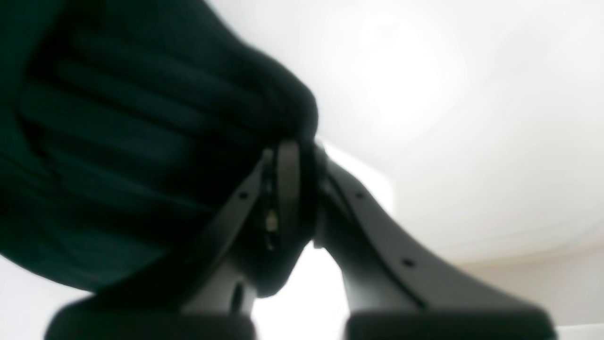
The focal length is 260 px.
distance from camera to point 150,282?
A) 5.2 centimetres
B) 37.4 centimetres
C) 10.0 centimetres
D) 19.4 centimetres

A)

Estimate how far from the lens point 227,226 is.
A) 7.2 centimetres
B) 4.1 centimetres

A)

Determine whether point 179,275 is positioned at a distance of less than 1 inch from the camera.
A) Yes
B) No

B)

